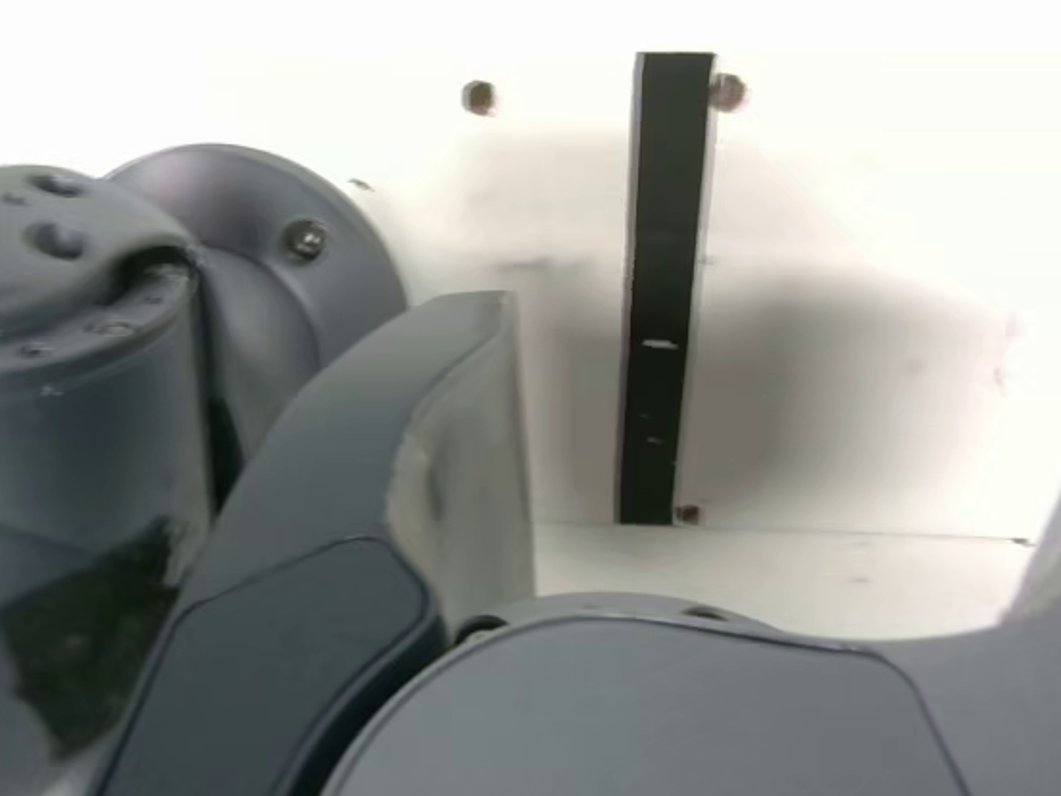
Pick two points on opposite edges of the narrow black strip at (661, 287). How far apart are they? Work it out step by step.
Physical size ≈ 2.0 cm
Opposite edges: (625, 285), (694, 290)
Apparent size = √((694 - 625)² + (290 - 285)²) = 69 px
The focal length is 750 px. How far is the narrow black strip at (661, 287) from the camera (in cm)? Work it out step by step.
Depth = focal length × physical size / apparent size = 750 × 2.0 / 69 = 21.7 cm
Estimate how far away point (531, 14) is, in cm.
18.7
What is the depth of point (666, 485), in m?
0.249
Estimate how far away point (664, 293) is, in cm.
21.8
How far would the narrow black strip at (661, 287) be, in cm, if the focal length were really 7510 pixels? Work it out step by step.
Depth = focal length × physical size / apparent size = 7510 × 2.0 / 69 = 217.7 cm
